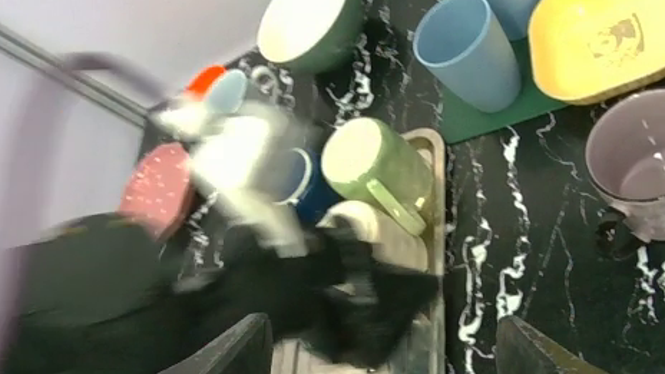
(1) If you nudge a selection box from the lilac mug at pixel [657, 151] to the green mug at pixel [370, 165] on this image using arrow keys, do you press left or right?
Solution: left
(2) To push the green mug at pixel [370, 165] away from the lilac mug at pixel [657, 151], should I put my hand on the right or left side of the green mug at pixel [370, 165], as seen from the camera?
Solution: right
